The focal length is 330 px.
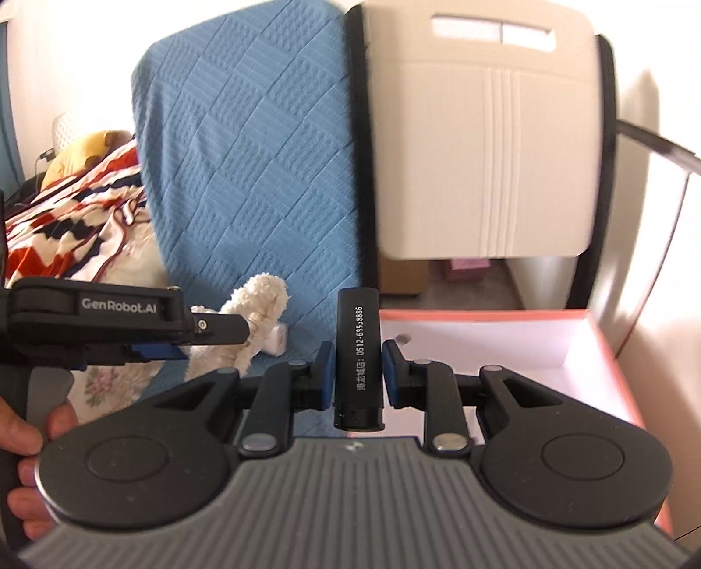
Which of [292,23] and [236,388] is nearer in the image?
[236,388]

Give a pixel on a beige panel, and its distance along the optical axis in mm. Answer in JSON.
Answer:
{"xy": [482, 153], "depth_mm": 317}

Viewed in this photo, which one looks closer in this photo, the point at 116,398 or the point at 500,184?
the point at 500,184

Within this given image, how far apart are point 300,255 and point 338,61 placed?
0.806 ft

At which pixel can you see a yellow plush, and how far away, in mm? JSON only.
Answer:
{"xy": [89, 147], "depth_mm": 1119}

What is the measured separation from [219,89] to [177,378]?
0.48 metres

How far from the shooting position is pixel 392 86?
29.2 centimetres

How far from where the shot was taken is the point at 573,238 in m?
0.35

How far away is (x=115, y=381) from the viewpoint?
426 millimetres

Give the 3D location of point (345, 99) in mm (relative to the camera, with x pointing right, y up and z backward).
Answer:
(-11, 184, -309)

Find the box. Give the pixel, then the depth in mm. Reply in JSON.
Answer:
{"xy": [584, 365], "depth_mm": 337}

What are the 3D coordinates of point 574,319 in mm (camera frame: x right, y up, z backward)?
(282, -59, -350)

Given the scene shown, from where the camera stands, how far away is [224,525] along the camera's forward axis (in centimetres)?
3.5

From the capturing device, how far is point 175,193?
0.41 meters

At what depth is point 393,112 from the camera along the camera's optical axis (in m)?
0.31

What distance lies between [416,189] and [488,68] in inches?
6.29

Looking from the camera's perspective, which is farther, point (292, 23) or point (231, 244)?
point (231, 244)

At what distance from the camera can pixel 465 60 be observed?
0.881ft

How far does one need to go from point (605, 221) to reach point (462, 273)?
916 millimetres

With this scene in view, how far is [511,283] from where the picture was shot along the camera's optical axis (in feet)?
3.85

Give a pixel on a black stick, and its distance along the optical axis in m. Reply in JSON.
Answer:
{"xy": [357, 350], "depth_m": 0.124}
